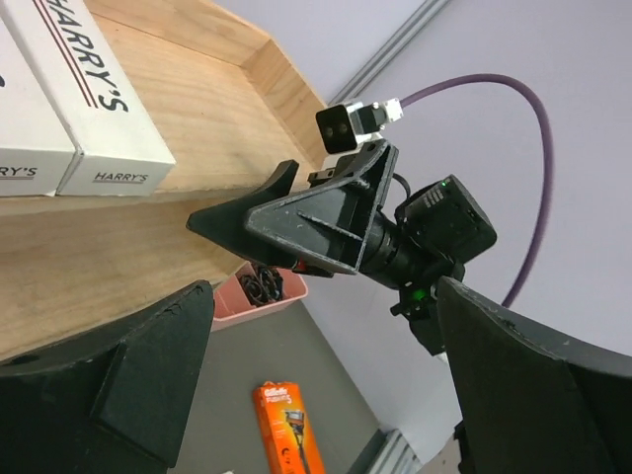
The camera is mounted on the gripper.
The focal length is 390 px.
Query: Forward distance along the gripper's pointing direction, fingertips to the white box at column 36, row 145 (mm)? Answer in a sentence.
Result: Counting only the direction the gripper points, the white box at column 36, row 145 is ahead of the jaw tips by 54 mm.
Query: how far is the white box at column 36, row 145 off the gripper centerline, left or right (mm)? Answer in a sentence.
Result: The lateral offset of the white box at column 36, row 145 from the gripper fingertips is 125 mm left.
